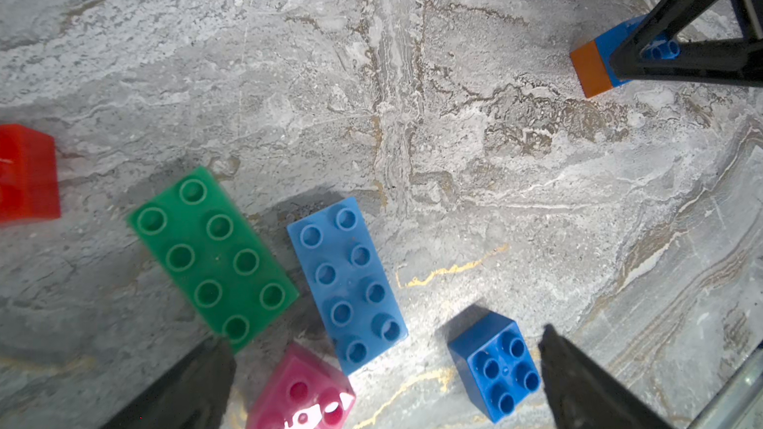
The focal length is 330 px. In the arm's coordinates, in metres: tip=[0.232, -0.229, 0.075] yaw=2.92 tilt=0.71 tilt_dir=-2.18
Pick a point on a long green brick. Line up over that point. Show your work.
Long green brick: pixel (205, 245)
Where the gripper would land: (352, 318)
Offset right in the picture ≈ -0.059 m
Offset up in the picture ≈ 0.029 m
Picture right, in the arm's axes = (cos(yaw), sin(yaw)) = (cos(2.92), sin(2.92)) = (-0.976, 0.220)
Picture up, in the arm's axes = (-sin(yaw), cos(yaw)) = (-0.220, -0.976)
Move = offset right × picture right + offset up × picture up = -0.059 × (-0.976, 0.220) + 0.029 × (-0.220, -0.976) = (0.051, -0.041) m
Goal = tip + move = (0.232, -0.229) + (0.051, -0.041) = (0.283, -0.270) m
Length of the move = √(0.051² + (-0.041)²) = 0.065 m
Lined up before the move (within 0.02 m)? 0.065 ≥ 0.02, so no
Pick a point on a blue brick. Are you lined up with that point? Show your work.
Blue brick: pixel (330, 237)
Where the gripper would land: (352, 318)
Offset right in the picture ≈ -0.010 m
Offset up in the picture ≈ 0.033 m
Picture right, in the arm's axes = (cos(yaw), sin(yaw)) = (cos(2.92), sin(2.92)) = (-0.976, 0.220)
Picture up, in the arm's axes = (-sin(yaw), cos(yaw)) = (-0.220, -0.976)
Move = offset right × picture right + offset up × picture up = -0.010 × (-0.976, 0.220) + 0.033 × (-0.220, -0.976) = (0.002, -0.034) m
Goal = tip + move = (0.232, -0.229) + (0.002, -0.034) = (0.234, -0.263) m
Length of the move = √(0.002² + (-0.034)²) = 0.034 m
Lined up (within 0.02 m)? 0.034 ≥ 0.02, so no
